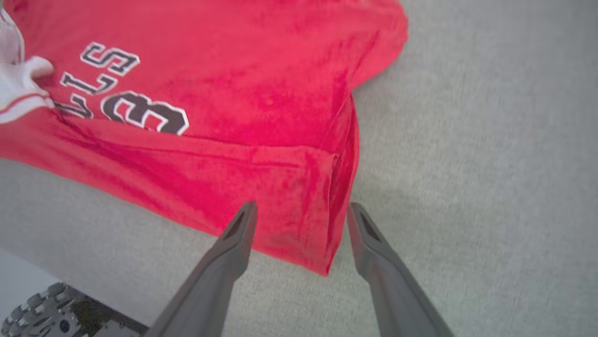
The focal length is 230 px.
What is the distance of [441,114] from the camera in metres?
0.176

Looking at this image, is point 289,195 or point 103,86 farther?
point 103,86

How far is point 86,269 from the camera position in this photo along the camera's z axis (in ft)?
0.683

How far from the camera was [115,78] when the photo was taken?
212mm

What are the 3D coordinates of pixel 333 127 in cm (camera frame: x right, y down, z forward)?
(2.6, -4.4, 17.0)

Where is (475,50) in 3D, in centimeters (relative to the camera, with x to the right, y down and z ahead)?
(14.6, -11.1, 18.2)

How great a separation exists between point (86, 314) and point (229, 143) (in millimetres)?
498

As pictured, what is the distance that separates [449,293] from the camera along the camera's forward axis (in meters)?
0.164

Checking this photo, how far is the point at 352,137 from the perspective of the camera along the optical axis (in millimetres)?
171

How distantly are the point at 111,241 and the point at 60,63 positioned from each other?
0.636ft

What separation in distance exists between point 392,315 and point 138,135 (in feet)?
0.708

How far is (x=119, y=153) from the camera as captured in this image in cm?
19.4

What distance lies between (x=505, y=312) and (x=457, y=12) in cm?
24.2

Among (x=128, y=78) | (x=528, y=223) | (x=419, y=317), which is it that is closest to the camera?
(x=419, y=317)

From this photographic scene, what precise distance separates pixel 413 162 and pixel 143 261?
0.241 m

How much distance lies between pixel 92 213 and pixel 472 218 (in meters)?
0.322

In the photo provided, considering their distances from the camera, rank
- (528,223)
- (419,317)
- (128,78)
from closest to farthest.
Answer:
(419,317) → (528,223) → (128,78)

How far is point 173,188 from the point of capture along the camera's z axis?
0.605 ft

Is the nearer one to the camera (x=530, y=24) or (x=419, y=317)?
(x=419, y=317)

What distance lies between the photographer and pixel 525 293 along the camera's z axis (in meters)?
0.158

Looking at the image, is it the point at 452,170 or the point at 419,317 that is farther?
the point at 452,170

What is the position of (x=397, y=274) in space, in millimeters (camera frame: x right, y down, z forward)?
(31, 27, 71)

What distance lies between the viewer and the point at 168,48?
20.9cm
